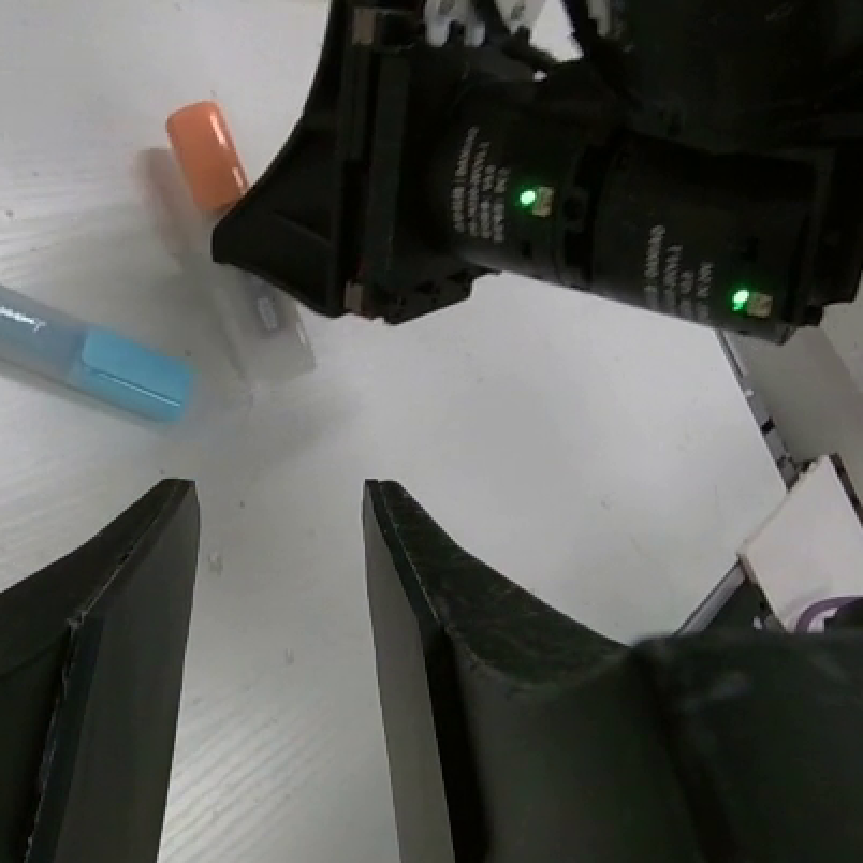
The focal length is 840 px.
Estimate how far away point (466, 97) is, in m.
0.24
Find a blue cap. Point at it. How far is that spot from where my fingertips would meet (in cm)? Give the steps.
Where the fingertips would meet: at (277, 494), depth ~ 14.9 cm
Blue cap: at (125, 374), depth ~ 29.5 cm
Forward = object depth - fingertip depth = 29.5 - 14.9 = 14.6 cm
Right of the fingertips ~ -5.9 cm
Down from the fingertips ~ -2.6 cm
Straight-line distance = sqrt(forward**2 + right**2 + down**2) = sqrt(14.6**2 + (-5.9)**2 + (-2.6)**2) = 16.0 cm
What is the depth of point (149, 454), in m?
0.31
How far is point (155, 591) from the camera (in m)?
0.11
